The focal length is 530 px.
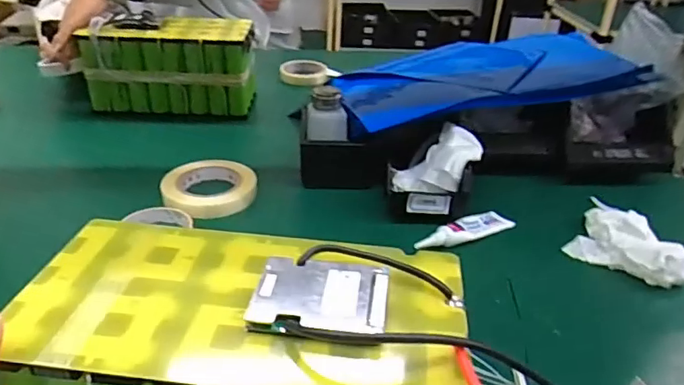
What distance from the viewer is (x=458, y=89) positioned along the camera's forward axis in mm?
726

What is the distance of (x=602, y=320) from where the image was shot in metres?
0.560

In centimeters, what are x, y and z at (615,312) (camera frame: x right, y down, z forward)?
(28.6, 12.6, 55.5)

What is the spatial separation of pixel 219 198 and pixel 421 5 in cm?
238.6

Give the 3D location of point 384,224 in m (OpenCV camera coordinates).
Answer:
(0.052, 0.039, 0.653)

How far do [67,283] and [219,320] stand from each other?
4.23 inches

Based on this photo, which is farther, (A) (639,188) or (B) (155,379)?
(A) (639,188)

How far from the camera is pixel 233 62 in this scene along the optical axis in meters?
0.871

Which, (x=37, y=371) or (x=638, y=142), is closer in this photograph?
(x=37, y=371)

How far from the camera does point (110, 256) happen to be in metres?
0.364

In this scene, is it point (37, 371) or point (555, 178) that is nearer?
point (37, 371)

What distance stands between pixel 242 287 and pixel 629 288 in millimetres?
429

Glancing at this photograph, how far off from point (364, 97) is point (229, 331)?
0.529 m

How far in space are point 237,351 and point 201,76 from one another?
66.7 cm

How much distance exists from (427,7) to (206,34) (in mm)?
2149

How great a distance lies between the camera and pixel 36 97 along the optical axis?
1.086 metres

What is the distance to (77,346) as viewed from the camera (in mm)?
293

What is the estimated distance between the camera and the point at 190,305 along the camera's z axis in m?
0.327

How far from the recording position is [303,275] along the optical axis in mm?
336

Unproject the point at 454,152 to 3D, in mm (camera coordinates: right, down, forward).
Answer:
(140, -50, 657)

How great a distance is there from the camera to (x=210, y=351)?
29.7 centimetres

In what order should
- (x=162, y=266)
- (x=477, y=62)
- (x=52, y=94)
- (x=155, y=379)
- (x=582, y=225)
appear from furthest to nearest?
(x=52, y=94) → (x=477, y=62) → (x=582, y=225) → (x=162, y=266) → (x=155, y=379)

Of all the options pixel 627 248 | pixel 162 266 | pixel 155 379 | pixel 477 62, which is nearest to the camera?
pixel 155 379
